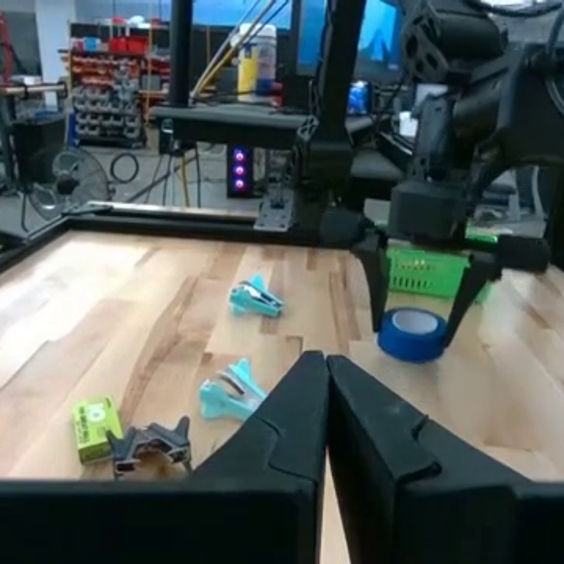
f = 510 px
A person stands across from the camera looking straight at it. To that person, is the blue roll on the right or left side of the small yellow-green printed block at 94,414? Left.
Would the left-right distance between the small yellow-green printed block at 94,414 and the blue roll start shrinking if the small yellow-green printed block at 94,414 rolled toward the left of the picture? No.
